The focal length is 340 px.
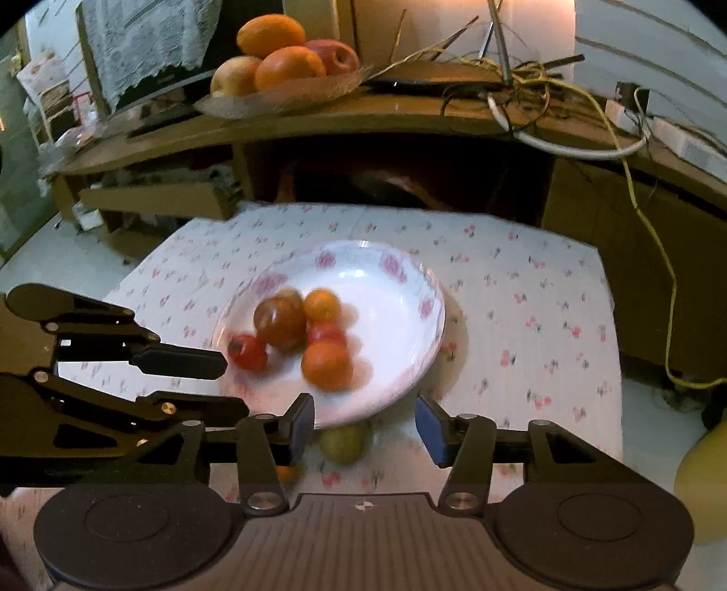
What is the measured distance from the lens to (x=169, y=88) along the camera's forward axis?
560 mm

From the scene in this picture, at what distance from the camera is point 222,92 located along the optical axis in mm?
328

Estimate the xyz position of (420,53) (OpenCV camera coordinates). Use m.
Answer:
(0.089, -0.449, 0.432)

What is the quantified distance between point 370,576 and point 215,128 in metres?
0.489

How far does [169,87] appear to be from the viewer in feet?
1.828

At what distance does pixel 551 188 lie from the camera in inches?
11.85

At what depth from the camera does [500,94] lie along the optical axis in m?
0.318

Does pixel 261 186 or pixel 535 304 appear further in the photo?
pixel 261 186

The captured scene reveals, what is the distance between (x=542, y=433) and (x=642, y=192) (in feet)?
1.082

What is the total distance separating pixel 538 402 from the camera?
0.692 ft

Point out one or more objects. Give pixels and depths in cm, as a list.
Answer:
- plate [409, 291]: 27.6 cm
- green fruit [343, 443]: 19.5 cm

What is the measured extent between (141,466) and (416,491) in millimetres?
169

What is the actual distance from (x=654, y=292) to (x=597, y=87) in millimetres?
390

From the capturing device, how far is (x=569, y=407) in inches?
7.98

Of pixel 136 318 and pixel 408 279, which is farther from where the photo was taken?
pixel 136 318

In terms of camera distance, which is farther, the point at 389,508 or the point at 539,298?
the point at 539,298

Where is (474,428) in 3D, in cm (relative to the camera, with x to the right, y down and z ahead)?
(3.1, 3.1, 9.0)

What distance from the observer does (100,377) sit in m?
0.272
